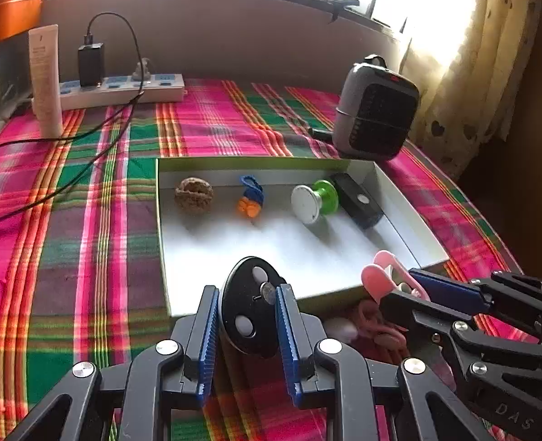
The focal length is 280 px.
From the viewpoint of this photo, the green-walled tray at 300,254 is 23.0 cm away.
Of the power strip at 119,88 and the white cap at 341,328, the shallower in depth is the white cap.
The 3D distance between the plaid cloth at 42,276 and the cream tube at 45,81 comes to 23.0 cm.
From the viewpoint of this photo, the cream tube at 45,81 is 21.2 cm away.
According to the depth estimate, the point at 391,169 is 39.6 cm from the camera.
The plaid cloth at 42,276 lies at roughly 15.2 cm from the camera.
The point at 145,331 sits 15.3 cm from the camera.
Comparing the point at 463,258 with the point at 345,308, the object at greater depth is the point at 463,258.
